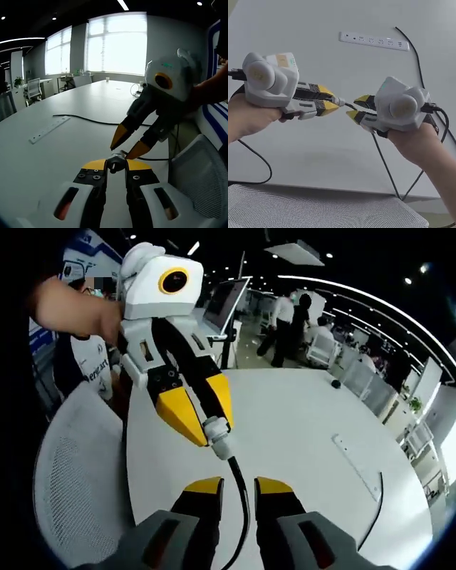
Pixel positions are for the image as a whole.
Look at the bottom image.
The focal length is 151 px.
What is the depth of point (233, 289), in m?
0.457
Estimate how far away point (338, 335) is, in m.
2.306
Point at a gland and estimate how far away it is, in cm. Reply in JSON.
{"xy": [217, 435], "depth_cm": 11.2}
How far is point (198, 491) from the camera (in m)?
0.078
